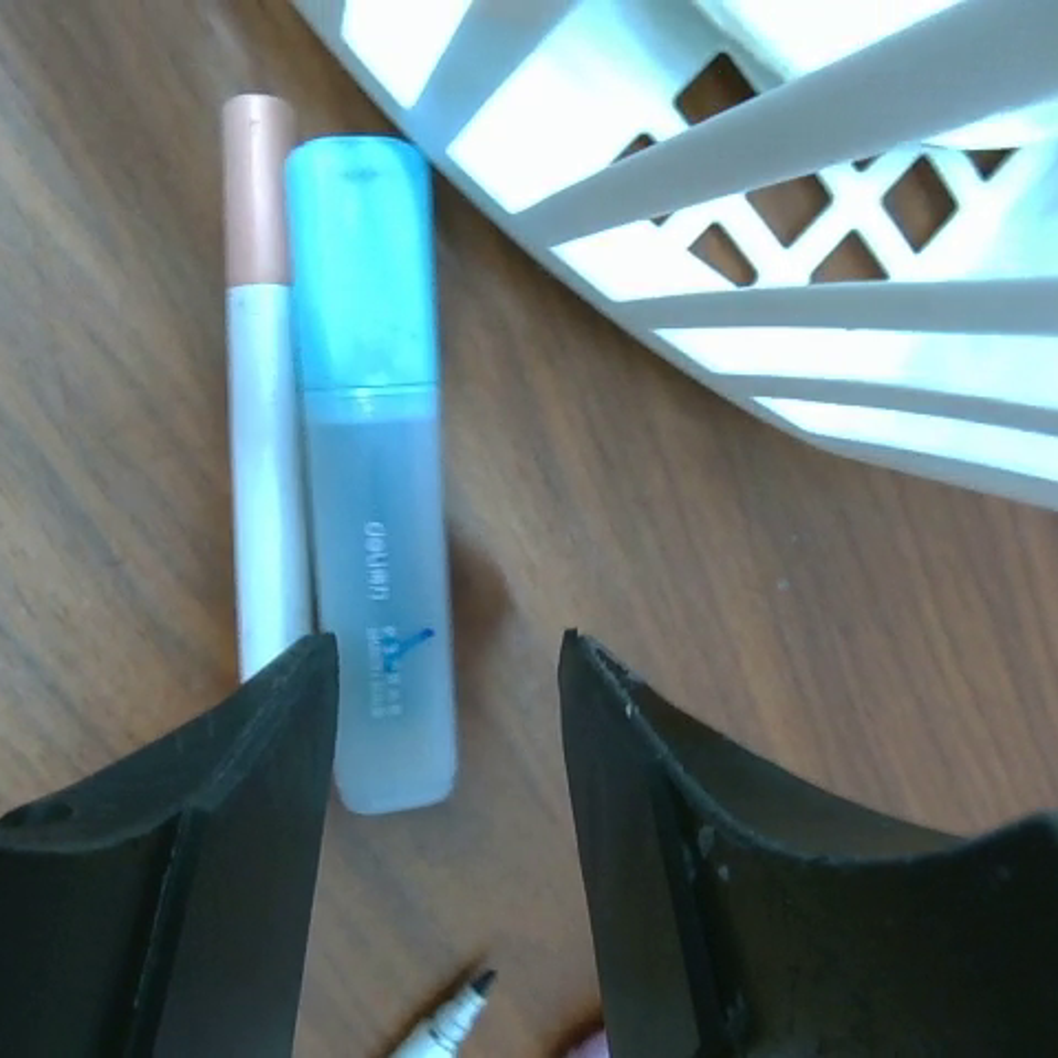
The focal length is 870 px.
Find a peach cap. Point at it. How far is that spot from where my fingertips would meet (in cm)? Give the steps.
Where the fingertips would meet: at (445, 647), depth: about 14.9 cm
Peach cap: at (258, 199), depth: about 14.2 cm
Ahead = object depth - fingertip depth = 14.2 - 14.9 = -0.7 cm
Right of the fingertips: about -3.1 cm
Down from the fingertips: about -7.4 cm
Distance = sqrt(ahead^2 + right^2 + down^2) = sqrt((-0.7)^2 + (-3.1)^2 + (-7.4)^2) = 8.1 cm
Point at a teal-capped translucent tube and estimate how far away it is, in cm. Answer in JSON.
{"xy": [373, 463], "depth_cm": 14.7}
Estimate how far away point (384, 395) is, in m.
0.145
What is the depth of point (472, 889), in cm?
18.3
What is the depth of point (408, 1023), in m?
0.185
